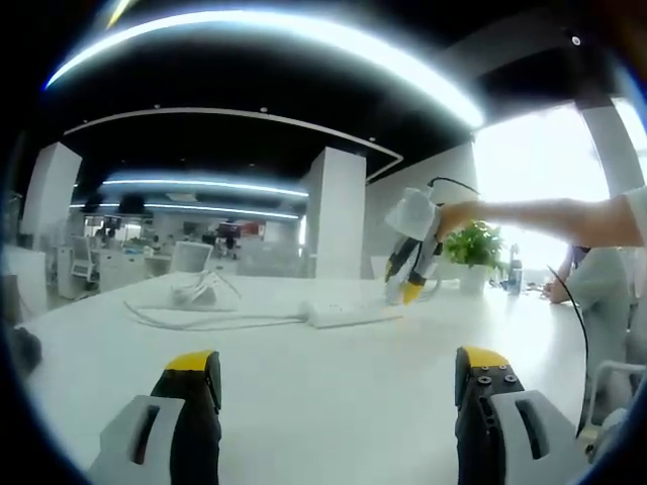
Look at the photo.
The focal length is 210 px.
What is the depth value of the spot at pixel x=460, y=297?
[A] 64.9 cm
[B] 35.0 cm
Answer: A
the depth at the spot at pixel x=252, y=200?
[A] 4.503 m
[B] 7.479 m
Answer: A
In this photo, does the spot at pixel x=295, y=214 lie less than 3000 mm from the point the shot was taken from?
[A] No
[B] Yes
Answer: A
